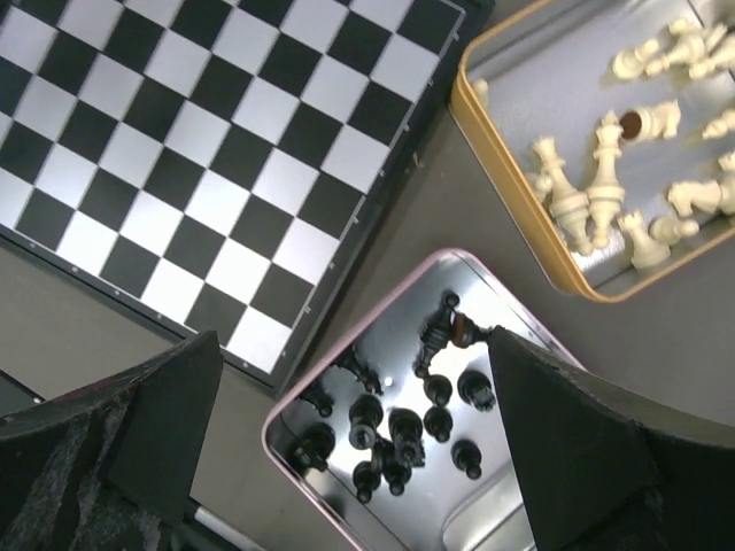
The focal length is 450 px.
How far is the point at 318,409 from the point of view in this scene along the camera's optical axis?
320 mm

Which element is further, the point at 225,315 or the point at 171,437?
the point at 225,315

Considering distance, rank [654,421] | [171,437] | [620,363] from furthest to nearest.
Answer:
[620,363] → [171,437] → [654,421]

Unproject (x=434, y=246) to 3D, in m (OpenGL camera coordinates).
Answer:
(0.049, 0.024, -0.331)

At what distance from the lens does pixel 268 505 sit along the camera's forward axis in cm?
34.3

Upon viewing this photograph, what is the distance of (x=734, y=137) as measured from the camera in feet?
1.019

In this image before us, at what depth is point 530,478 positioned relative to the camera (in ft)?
0.379

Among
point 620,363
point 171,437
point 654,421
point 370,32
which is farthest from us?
point 620,363

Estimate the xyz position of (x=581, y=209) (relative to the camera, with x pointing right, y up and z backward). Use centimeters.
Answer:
(14.4, 4.7, -30.0)

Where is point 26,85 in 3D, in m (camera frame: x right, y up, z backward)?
(-0.243, 0.138, -0.317)

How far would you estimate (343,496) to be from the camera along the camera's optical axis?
33.9cm

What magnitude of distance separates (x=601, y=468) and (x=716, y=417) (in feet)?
1.095

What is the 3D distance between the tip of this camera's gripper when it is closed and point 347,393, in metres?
0.194

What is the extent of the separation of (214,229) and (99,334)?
129 millimetres

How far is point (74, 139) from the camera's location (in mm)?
317

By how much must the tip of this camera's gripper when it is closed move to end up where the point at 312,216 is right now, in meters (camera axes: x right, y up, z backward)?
(-0.034, 0.064, -0.164)

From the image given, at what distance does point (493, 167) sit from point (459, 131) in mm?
42

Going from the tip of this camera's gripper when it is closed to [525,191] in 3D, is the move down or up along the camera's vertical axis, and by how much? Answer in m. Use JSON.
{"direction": "up", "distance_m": 0.074}

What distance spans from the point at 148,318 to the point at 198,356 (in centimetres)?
22.3

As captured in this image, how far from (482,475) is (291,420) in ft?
0.486

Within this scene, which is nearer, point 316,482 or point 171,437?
point 171,437

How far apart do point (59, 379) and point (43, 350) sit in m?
0.026

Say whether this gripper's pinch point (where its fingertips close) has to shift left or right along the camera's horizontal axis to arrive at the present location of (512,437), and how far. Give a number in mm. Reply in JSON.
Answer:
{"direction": "right", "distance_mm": 45}

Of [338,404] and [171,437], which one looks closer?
[171,437]

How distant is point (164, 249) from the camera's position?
0.318 m

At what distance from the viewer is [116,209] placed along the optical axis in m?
0.318

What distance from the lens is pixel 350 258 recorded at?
31.4cm
